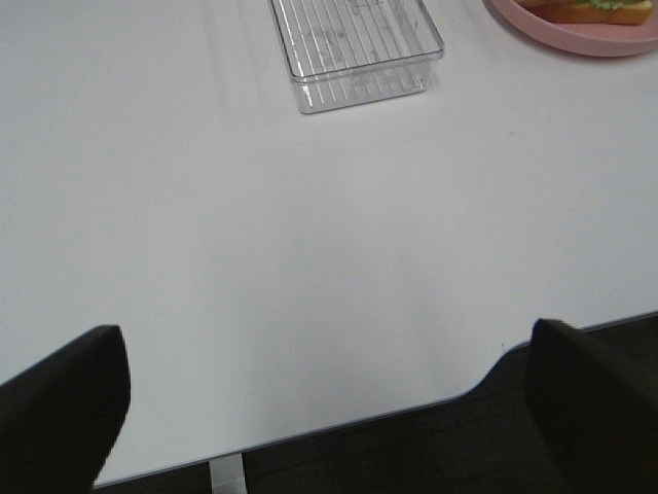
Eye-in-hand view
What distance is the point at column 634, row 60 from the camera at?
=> 48.5 centimeters.
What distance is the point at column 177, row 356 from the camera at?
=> 34.8 centimeters.
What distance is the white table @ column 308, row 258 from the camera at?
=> 38.4 centimeters.
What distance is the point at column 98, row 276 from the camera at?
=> 37.8 centimeters.
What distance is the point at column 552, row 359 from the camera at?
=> 10.9 centimeters.
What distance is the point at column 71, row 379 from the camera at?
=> 9.5 centimeters.
